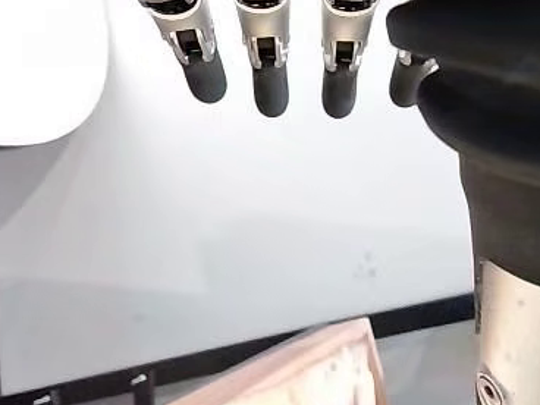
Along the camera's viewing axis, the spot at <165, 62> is 75.2 centimetres out.
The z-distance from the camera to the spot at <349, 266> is 67.2 centimetres.
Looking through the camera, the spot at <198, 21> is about 13.8 centimetres away.
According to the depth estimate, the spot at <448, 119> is 7.9 centimetres from the camera.
